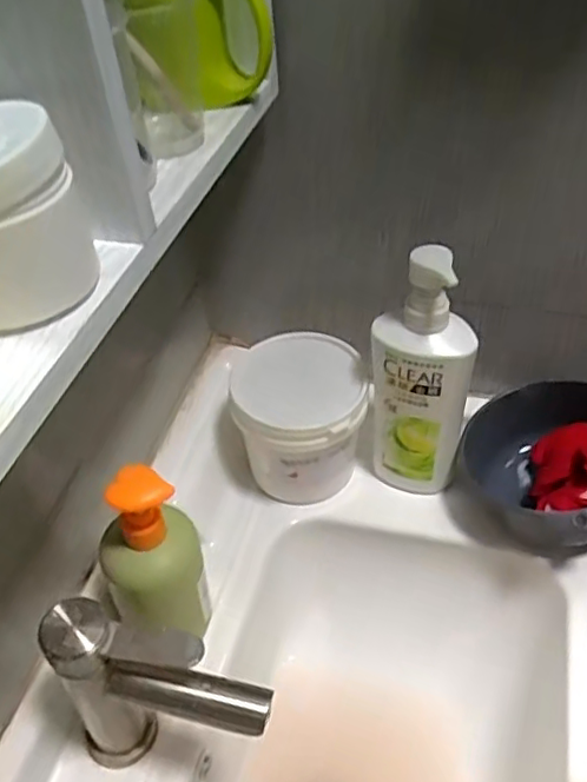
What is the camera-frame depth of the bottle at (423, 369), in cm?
60.7
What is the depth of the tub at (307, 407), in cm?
67.3
